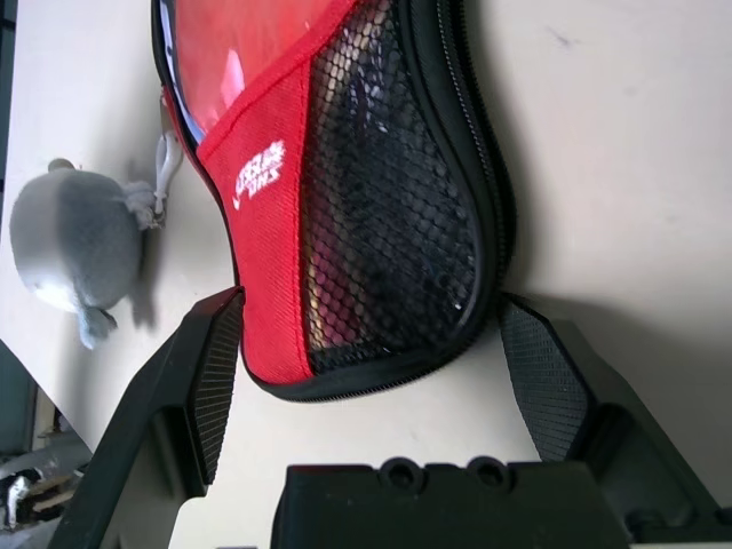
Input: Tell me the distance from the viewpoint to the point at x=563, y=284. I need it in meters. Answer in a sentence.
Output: In camera coordinates, the point at x=563, y=284 has a depth of 0.123 m.
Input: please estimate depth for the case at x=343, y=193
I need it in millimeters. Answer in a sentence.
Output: The estimated depth of the case at x=343, y=193 from the camera is 150 mm.
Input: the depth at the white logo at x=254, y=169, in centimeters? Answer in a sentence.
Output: Along the camera's viewing axis, the white logo at x=254, y=169 is 17.9 cm out.
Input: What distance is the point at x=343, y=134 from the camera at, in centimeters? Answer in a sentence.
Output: The distance from the camera to the point at x=343, y=134 is 14.8 cm.
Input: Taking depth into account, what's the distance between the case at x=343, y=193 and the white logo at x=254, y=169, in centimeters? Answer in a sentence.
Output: The case at x=343, y=193 and the white logo at x=254, y=169 are 4.9 cm apart.
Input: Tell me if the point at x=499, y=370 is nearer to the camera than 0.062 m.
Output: No
